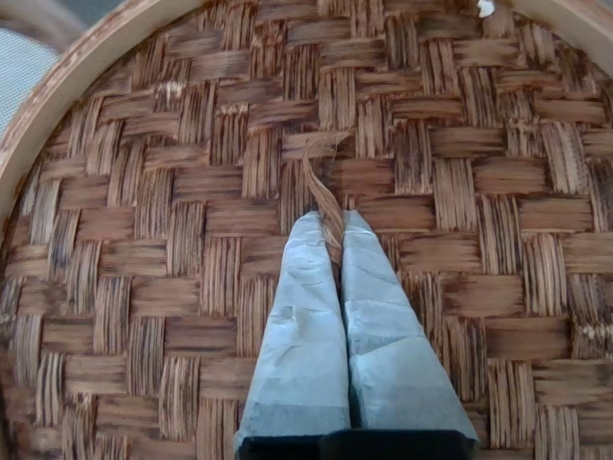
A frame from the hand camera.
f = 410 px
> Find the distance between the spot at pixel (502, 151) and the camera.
Around 0.155 m.
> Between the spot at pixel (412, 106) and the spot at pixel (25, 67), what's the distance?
Around 0.285 m.
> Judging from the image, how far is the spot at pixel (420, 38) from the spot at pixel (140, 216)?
Around 0.132 m.
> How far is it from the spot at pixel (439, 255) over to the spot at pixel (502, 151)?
Around 0.046 m.
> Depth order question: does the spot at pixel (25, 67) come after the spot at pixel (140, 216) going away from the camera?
Yes.
